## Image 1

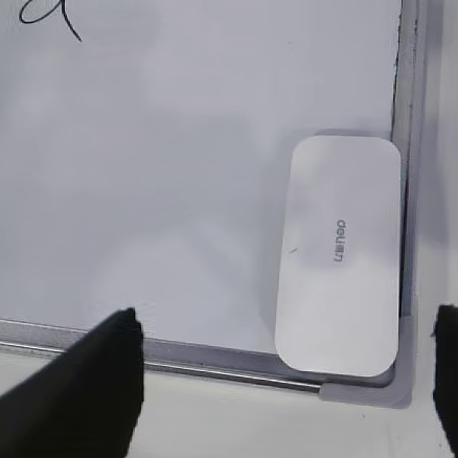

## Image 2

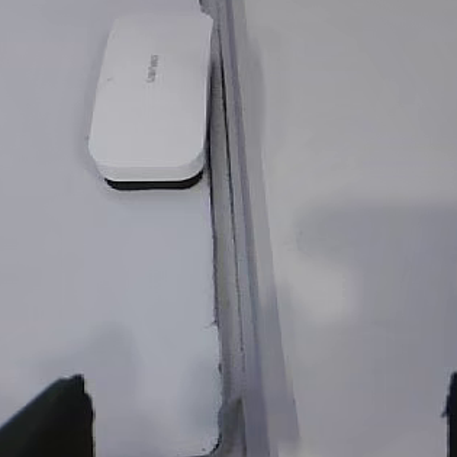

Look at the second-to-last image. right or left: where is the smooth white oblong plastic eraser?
right
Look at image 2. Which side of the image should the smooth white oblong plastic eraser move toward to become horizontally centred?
right
